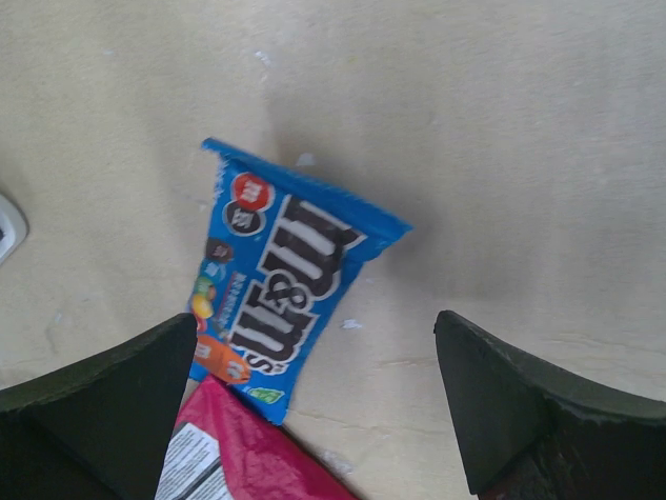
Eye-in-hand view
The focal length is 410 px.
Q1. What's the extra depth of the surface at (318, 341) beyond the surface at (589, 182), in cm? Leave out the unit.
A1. 5

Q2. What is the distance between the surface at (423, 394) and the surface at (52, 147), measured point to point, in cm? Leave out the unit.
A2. 19

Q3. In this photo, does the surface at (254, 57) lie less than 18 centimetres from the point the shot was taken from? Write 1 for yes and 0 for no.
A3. 1

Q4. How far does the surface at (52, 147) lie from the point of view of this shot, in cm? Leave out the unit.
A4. 17

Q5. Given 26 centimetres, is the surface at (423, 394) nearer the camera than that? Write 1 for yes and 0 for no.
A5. 1

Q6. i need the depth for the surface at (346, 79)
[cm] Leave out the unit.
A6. 14

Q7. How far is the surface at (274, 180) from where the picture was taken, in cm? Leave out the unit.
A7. 12

